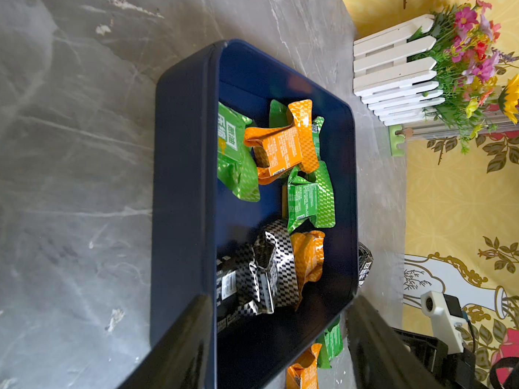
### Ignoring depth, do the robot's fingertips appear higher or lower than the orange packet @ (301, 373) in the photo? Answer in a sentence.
In the photo, the robot's fingertips appear higher than the orange packet @ (301, 373).

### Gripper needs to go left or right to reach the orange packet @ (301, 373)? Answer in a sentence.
With the gripper as reference, the orange packet @ (301, 373) sits to the right.

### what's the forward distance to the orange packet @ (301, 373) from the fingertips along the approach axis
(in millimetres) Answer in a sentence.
Projected onto the approach axis, the distance from the fingertips to the orange packet @ (301, 373) comes to 69 mm.

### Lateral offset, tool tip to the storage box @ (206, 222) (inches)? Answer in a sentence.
Taken left-right from the claw, the storage box @ (206, 222) is located 1.4 in left.

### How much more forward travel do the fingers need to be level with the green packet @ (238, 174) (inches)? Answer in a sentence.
In the pointing direction, the distance still to close between the jaws and the green packet @ (238, 174) is 4.1 in.

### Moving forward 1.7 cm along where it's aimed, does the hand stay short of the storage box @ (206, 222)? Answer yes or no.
yes

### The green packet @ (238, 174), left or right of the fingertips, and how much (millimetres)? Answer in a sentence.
The TCP must translate sideways to align with the green packet @ (238, 174), by 28 mm left.

